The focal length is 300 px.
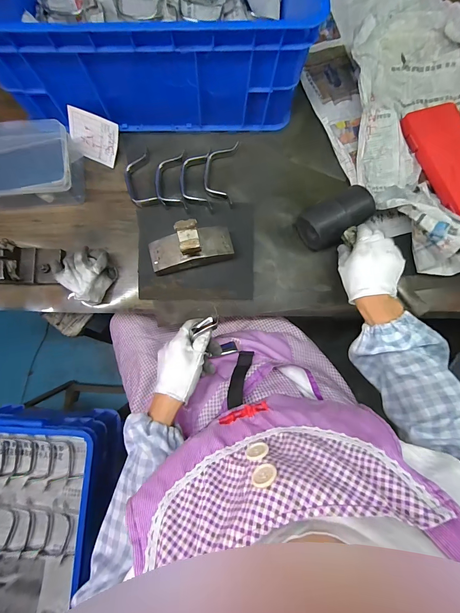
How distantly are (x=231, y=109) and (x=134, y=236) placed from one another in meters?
0.303

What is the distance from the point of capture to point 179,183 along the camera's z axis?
21.47 inches

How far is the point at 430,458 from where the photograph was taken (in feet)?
0.873

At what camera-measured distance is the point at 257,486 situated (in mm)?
220

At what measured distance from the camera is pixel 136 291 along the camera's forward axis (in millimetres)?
535

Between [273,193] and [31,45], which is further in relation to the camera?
[273,193]

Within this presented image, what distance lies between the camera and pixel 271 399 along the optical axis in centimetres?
34.1

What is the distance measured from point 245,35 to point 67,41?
0.789 ft

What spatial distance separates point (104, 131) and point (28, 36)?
165mm

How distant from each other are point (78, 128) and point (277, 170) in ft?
1.252

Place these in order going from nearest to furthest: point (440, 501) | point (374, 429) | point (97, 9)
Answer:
1. point (440, 501)
2. point (374, 429)
3. point (97, 9)

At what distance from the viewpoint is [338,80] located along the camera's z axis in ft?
1.948

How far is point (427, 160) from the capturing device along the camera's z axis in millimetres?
552

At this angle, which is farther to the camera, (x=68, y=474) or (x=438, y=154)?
(x=68, y=474)

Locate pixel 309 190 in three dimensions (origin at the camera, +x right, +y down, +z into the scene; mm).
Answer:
(148, -221, 570)

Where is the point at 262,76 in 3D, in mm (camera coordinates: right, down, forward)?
(48, -357, 451)

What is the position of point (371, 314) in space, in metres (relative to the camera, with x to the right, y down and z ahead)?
(0.196, 0.010, 0.437)

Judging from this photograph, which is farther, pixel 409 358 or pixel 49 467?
pixel 49 467

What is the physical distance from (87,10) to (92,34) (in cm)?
28.4

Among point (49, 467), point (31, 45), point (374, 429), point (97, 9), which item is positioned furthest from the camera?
point (49, 467)

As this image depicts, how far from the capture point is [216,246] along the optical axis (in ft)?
1.608

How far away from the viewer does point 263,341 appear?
1.745 feet

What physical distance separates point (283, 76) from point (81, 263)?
439mm
